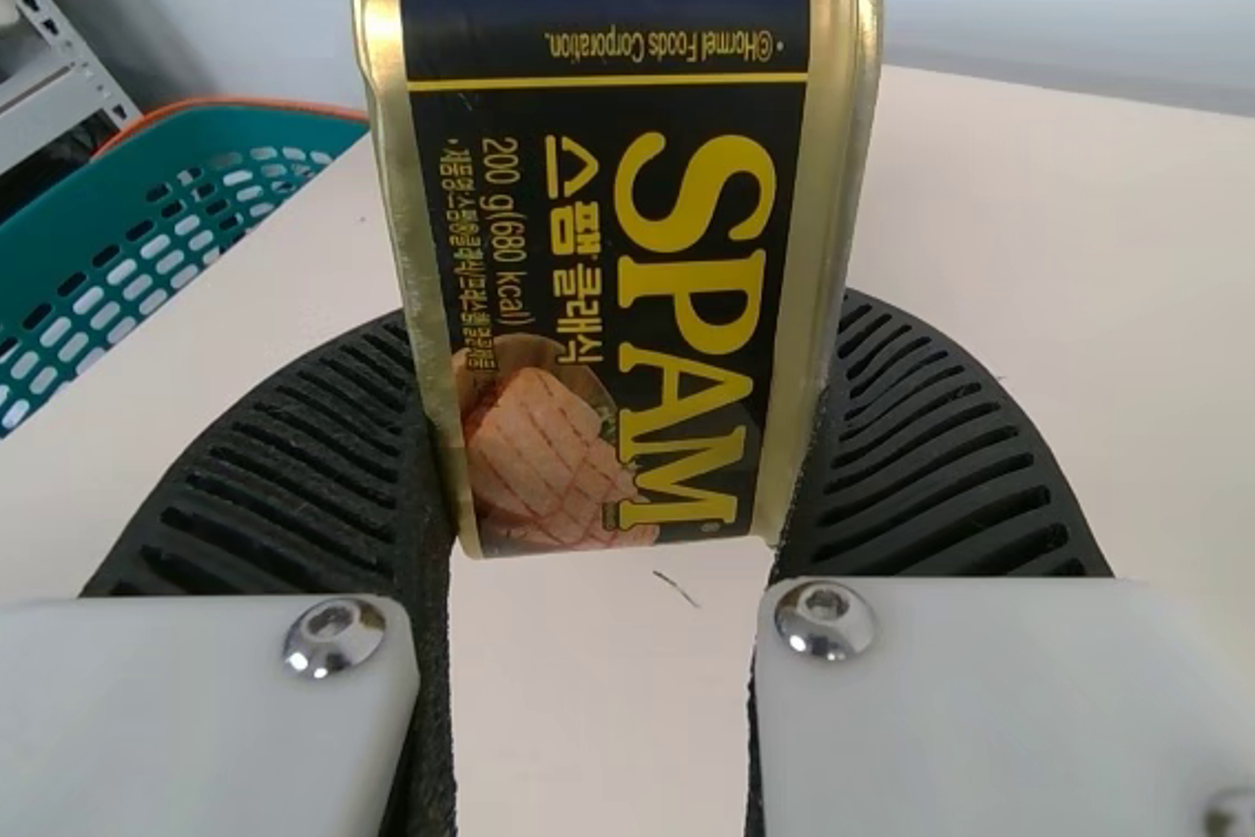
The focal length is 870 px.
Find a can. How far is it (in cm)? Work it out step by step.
Location: (614, 198)
Opposite edges: (386, 210), (859, 187)
Size in pixels = sqrt((859 - 386)**2 + (210 - 187)**2) = 474 px
True size ~ 4.6 cm
Distance = focal length * true size / size in pixels = 870 * 4.6 / 474 = 8.4 cm
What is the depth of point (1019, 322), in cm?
35.9
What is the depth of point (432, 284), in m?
0.086
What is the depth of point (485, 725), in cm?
29.4
